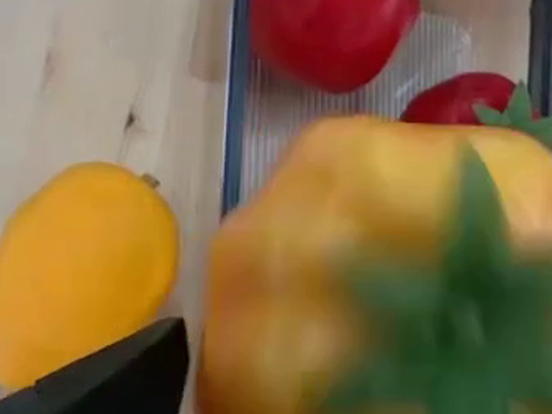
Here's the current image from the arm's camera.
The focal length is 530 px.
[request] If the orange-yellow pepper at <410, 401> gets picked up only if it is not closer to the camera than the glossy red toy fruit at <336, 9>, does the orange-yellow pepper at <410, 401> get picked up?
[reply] no
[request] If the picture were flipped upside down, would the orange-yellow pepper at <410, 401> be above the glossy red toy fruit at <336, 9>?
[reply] yes
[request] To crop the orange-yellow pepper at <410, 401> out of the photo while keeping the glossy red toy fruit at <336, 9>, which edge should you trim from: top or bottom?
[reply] bottom
